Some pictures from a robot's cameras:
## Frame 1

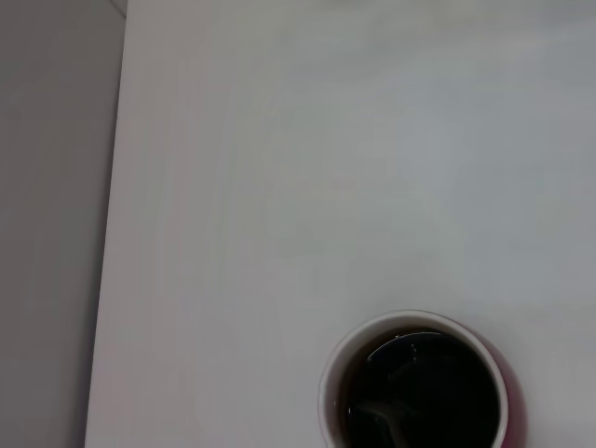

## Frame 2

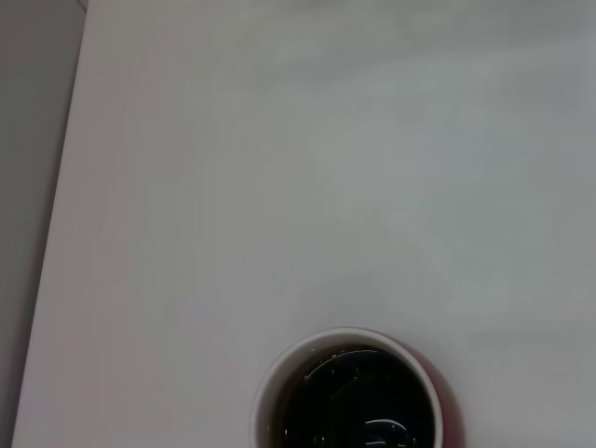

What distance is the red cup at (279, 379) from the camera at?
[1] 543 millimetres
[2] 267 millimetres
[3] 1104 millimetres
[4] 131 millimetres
2

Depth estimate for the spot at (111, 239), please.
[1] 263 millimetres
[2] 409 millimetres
2

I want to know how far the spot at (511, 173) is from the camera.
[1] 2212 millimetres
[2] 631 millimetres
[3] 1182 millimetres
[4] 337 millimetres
4

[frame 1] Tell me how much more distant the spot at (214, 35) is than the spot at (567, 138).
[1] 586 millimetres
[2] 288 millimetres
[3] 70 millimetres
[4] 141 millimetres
4

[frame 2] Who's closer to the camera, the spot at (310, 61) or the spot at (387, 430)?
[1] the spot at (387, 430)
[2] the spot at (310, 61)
1

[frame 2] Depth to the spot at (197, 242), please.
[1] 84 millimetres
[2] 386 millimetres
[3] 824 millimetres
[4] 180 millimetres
2

